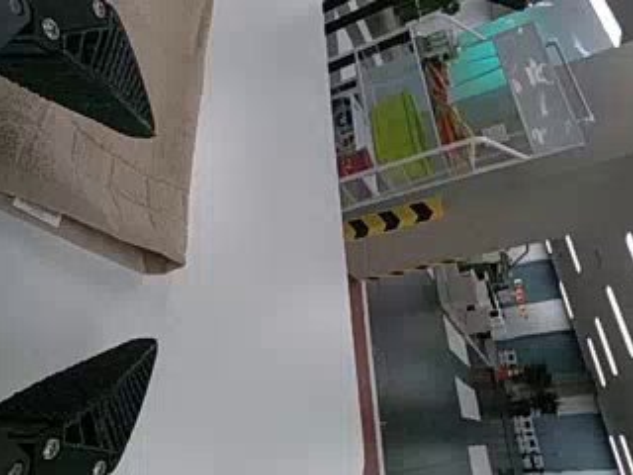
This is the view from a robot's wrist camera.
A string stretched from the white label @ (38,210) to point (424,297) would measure 569 centimeters.
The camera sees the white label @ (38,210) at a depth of 25 centimeters.
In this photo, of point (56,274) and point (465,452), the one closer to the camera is point (56,274).
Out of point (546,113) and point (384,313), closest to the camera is point (546,113).
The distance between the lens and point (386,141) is 186 centimeters.
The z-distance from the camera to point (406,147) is 178 centimeters.
